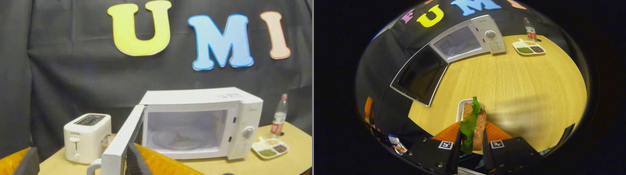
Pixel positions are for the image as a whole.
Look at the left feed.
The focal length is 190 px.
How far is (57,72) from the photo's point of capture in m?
0.932

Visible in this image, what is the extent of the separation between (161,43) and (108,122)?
523mm

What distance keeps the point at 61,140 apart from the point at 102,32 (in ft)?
2.588

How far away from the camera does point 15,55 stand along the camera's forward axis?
0.777 meters

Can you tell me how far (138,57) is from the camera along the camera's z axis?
971mm

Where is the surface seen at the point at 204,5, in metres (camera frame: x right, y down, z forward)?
(0.320, -0.499, 0.967)

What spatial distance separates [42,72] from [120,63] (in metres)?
0.469

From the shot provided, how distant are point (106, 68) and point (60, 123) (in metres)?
0.480

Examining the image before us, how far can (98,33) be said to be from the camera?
0.948 metres

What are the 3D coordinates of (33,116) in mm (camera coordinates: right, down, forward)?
(-740, 233, 978)

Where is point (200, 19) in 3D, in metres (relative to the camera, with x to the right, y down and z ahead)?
(0.275, -0.403, 0.971)

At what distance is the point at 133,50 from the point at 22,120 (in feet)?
2.511

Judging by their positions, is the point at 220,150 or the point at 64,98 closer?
the point at 220,150

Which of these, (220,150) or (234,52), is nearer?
(220,150)

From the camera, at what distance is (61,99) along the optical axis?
0.985 metres

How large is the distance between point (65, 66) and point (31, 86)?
0.269 m

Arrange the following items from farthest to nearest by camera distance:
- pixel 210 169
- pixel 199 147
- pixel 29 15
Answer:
pixel 29 15, pixel 199 147, pixel 210 169

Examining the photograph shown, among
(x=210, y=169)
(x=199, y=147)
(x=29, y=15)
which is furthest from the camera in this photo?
(x=29, y=15)

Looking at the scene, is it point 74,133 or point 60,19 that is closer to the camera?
point 74,133

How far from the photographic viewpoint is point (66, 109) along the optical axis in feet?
3.288

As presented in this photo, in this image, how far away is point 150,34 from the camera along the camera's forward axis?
967mm

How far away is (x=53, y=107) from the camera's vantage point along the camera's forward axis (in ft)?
3.220

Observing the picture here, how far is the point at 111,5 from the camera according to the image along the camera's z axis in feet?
3.099
